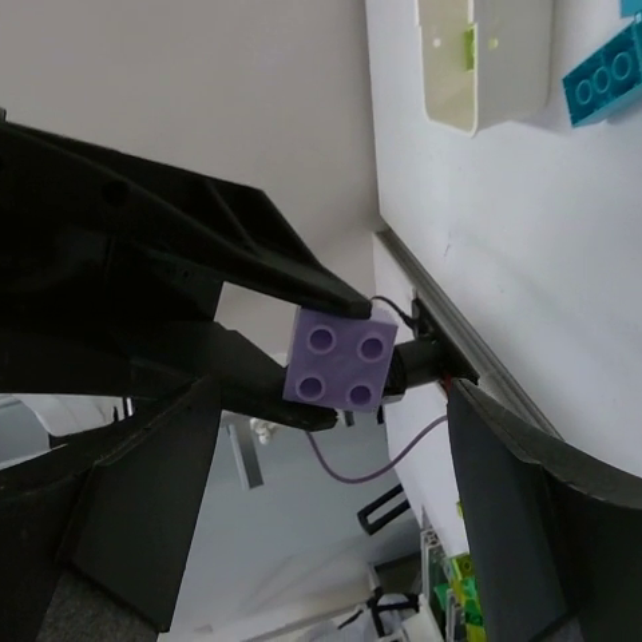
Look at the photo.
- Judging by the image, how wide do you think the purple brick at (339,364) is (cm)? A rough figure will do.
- 3 cm.
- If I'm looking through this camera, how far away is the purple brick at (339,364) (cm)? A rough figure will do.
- 16 cm.
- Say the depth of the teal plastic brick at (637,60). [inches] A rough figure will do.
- 10 in.
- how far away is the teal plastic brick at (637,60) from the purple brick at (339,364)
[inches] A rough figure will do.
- 9 in.
